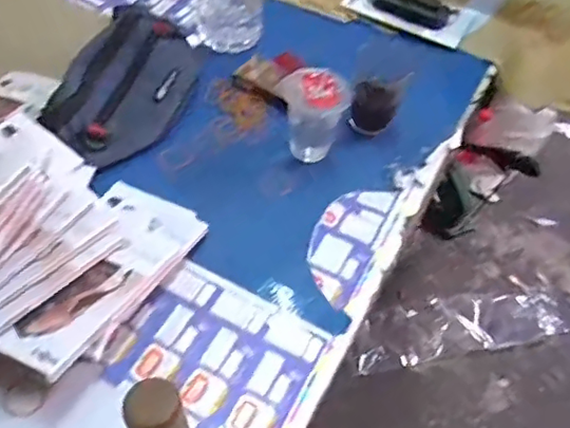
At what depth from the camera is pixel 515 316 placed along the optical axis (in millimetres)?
1535

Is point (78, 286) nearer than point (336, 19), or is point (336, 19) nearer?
point (78, 286)

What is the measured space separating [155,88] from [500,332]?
3.852ft

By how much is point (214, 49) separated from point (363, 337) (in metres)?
0.86

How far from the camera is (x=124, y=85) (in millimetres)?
712

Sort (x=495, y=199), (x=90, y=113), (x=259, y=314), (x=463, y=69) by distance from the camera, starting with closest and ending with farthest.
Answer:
1. (x=259, y=314)
2. (x=90, y=113)
3. (x=463, y=69)
4. (x=495, y=199)

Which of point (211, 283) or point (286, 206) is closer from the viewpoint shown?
point (211, 283)

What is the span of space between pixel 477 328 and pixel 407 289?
0.664 feet

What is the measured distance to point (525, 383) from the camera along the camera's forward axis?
1445mm

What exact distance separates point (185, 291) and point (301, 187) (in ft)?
0.72

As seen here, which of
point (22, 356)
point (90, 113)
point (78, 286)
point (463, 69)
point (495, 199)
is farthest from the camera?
point (495, 199)

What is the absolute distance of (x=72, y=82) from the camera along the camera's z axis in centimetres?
68.4

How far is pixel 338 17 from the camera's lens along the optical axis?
2.880 feet

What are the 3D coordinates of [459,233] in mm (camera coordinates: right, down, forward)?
(513, 57, 1749)

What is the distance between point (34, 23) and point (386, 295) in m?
1.00

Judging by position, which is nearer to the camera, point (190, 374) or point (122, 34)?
point (190, 374)

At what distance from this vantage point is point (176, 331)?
1.789 feet

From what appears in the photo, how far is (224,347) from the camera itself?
53.9 cm

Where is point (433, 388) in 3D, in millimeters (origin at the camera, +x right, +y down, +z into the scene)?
(354, 417, 1404)

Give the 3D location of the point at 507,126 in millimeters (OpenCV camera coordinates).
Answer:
(572, -224, 1549)

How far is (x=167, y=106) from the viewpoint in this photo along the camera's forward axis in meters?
0.72

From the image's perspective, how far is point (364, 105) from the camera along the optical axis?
711mm

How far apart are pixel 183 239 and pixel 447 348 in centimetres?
106.6
